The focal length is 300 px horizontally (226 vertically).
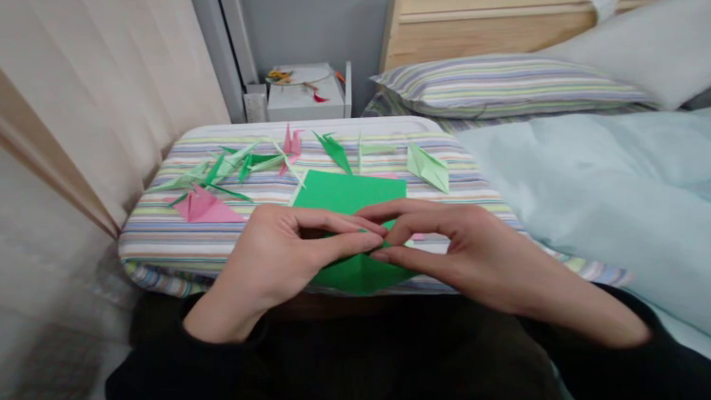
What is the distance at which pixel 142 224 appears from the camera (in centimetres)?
35.6

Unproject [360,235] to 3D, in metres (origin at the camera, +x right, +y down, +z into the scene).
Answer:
(0.002, 0.033, 0.223)

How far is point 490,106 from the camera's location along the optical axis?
0.91 meters

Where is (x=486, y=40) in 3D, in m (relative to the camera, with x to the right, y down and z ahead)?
(0.495, -0.806, 1.180)

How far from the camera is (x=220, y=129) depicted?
0.55 m

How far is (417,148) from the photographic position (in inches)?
19.66

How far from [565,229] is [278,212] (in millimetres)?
525

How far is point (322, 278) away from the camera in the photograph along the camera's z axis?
0.24 metres

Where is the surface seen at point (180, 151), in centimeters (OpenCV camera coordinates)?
(-30.7, -11.3, 48.0)

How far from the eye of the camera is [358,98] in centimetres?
157.5

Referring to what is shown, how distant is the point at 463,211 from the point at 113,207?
0.40 m

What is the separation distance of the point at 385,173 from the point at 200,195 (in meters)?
0.27

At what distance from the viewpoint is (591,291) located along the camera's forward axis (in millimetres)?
210

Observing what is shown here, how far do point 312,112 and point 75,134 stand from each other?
67.0 cm

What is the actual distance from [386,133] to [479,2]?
0.99 meters

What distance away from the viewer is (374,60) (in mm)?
1268

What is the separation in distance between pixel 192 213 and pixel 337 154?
24.6cm

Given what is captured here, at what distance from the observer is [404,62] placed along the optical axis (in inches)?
46.91
